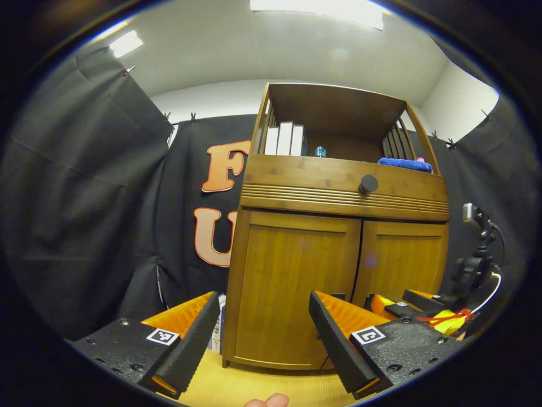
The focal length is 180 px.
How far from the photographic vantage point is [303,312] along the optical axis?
33.9cm

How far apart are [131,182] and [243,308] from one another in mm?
822

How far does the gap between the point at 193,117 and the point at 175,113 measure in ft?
1.36

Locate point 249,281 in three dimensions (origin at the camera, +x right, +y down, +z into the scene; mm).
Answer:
(-47, 202, 374)

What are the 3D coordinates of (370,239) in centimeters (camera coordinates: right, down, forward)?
(22.7, 9.1, 35.8)

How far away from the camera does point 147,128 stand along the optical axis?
785 mm

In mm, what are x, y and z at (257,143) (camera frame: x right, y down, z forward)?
(-37, -196, 496)

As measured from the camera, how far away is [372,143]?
0.79 metres

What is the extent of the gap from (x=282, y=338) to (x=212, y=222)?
64.5 cm

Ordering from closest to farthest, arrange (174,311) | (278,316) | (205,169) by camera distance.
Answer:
(174,311)
(278,316)
(205,169)

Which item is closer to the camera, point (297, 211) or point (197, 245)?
point (297, 211)

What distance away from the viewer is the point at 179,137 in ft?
3.31

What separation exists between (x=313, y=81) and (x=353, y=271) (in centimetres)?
203.0

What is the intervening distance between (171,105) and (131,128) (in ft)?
3.50

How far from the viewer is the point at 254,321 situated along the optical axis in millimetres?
350

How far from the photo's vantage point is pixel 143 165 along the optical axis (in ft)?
2.55

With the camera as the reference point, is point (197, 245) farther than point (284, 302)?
Yes

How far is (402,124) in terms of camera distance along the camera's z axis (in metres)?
0.55

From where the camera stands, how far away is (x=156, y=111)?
82.3cm

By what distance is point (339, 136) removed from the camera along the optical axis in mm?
827

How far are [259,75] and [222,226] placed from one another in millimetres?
1772

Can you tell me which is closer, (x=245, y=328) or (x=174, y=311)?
(x=174, y=311)

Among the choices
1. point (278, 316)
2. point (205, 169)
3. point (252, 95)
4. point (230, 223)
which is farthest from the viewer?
point (252, 95)
